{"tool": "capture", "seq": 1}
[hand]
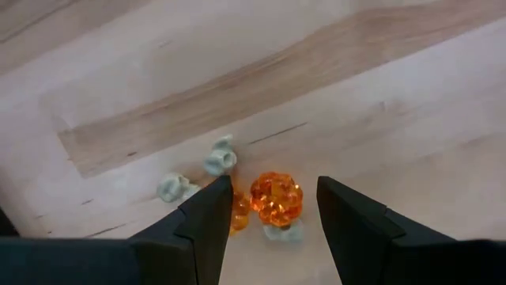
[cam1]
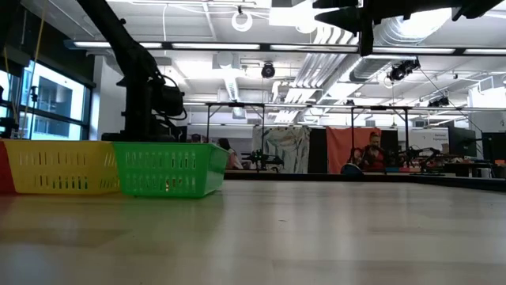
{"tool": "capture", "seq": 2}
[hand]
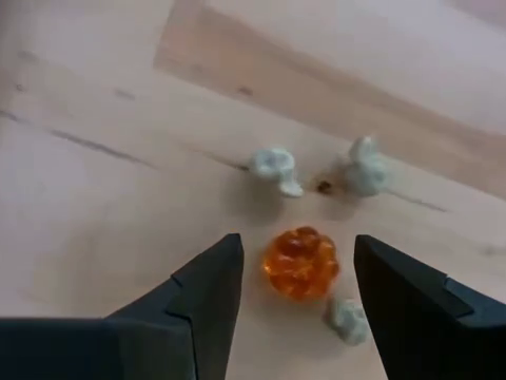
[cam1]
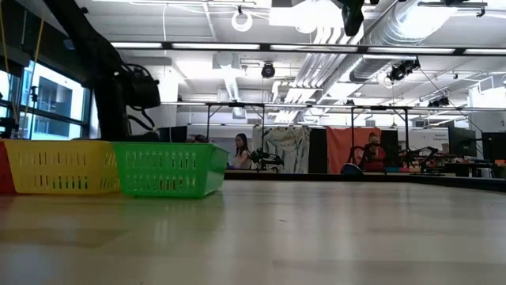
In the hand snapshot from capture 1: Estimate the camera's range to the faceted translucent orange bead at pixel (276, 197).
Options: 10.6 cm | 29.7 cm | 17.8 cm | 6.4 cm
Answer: 10.6 cm
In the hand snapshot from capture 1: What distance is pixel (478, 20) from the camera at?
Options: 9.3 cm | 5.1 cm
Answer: 9.3 cm
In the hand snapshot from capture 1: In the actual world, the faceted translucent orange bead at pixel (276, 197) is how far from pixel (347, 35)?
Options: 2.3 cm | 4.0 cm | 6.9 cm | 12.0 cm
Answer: 6.9 cm
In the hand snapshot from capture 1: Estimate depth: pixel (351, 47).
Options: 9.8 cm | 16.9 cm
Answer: 9.8 cm
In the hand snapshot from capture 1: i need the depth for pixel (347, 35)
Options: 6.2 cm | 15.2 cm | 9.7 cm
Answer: 9.7 cm
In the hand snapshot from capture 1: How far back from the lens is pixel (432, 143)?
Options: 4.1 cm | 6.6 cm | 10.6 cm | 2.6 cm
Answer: 10.6 cm
